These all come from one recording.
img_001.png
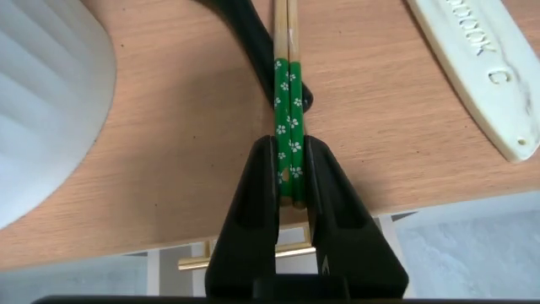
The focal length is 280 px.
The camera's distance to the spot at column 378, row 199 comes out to 144 mm.
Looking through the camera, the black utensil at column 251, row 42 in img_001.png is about 165 mm away.
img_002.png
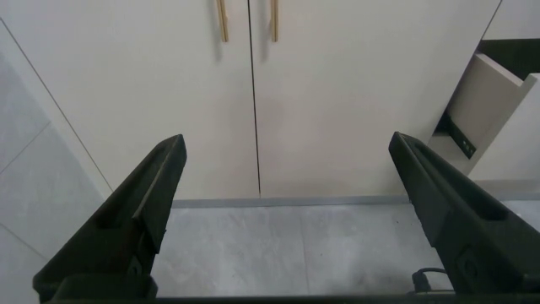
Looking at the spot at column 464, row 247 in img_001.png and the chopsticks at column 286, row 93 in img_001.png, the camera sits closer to the chopsticks at column 286, row 93 in img_001.png.
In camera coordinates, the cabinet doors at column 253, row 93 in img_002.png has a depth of 523 mm.
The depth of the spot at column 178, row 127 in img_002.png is 574 mm.
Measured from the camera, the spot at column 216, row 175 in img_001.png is 155 mm away.
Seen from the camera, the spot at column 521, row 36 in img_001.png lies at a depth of 169 mm.
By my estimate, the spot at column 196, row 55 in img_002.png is 468 mm from the camera.
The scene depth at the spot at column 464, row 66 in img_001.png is 162 mm.
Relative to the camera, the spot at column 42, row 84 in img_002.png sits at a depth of 506 mm.
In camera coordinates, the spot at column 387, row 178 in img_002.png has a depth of 714 mm.
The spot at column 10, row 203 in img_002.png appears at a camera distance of 481 mm.
